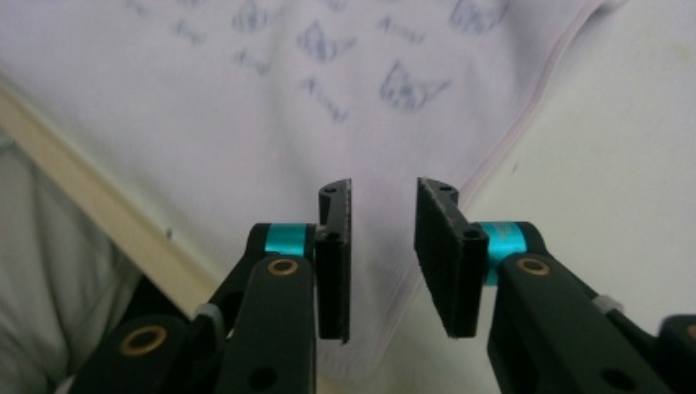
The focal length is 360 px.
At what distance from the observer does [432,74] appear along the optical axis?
165 millimetres

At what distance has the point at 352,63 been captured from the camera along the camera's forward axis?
0.175 meters

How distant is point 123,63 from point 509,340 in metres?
0.227

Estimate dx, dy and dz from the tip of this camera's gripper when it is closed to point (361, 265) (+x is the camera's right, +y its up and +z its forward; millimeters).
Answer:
(-4, -17, 13)

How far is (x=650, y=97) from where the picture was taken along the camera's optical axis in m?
0.144

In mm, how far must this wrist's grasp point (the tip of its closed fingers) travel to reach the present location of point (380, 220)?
19

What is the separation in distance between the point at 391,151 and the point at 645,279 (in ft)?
0.308

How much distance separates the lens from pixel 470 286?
2.81 inches

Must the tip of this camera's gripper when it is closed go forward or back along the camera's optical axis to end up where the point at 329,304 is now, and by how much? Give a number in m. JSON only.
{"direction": "back", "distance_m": 0.033}

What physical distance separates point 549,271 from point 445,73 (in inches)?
4.85

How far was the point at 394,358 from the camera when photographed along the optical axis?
0.363 ft

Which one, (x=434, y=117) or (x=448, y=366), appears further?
(x=434, y=117)

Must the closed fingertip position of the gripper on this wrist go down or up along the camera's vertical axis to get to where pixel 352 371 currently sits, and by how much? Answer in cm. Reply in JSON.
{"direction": "down", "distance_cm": 4.8}

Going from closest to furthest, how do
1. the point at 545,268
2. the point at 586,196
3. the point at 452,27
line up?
the point at 545,268
the point at 586,196
the point at 452,27

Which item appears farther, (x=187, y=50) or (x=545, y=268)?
(x=187, y=50)

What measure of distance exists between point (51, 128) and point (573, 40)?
0.257 metres

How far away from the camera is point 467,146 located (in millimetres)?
143

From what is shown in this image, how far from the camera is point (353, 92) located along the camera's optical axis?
0.165 metres

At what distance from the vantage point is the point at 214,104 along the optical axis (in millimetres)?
172

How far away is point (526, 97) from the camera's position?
152 millimetres

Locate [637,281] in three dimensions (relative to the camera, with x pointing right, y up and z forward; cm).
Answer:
(9.1, -2.7, 11.0)

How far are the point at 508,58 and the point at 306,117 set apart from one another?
97 millimetres

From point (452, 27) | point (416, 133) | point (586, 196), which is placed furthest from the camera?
point (452, 27)

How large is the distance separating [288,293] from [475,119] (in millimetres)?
118

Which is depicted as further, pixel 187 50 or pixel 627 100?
pixel 187 50

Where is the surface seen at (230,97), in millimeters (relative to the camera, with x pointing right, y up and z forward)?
(-57, 48, 173)

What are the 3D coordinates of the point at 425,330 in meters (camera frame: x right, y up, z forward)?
(0.025, -0.042, 0.112)
